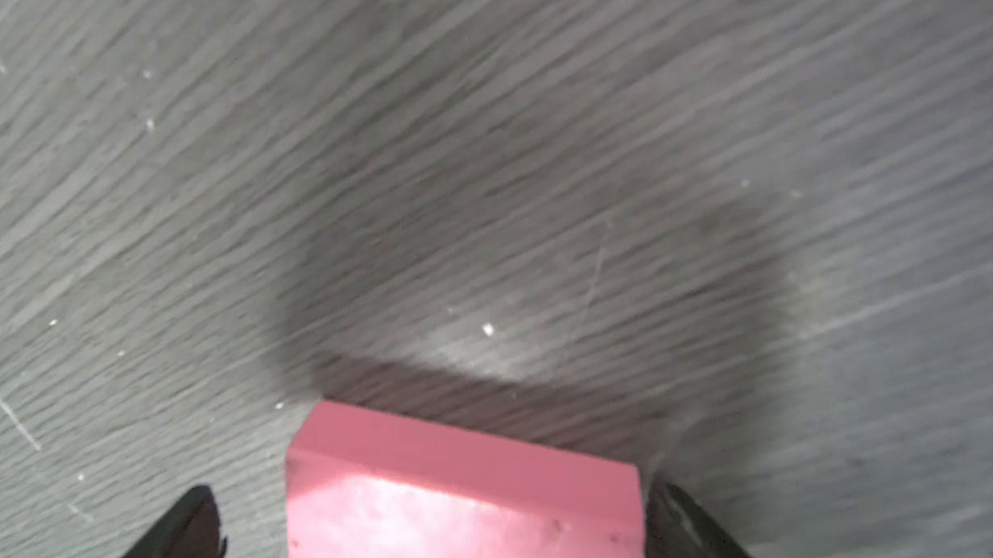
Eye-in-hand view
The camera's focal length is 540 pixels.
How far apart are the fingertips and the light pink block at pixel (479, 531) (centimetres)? 1.0 cm
